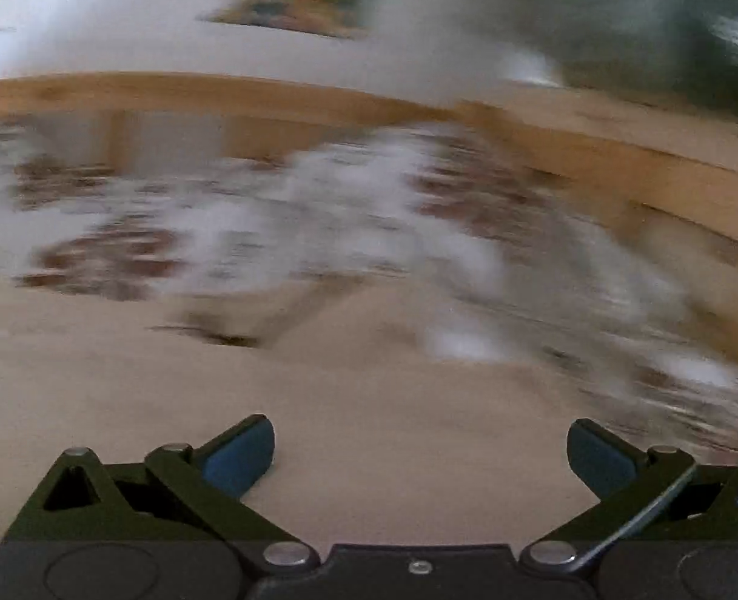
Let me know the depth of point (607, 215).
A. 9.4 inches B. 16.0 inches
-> B
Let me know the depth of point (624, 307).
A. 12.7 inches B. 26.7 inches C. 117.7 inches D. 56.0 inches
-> A
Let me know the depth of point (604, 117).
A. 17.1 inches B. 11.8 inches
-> A
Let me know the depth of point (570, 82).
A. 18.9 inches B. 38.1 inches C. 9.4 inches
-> A
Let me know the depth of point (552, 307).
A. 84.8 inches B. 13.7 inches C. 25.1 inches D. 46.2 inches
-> B
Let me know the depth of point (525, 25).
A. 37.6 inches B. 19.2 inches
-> B
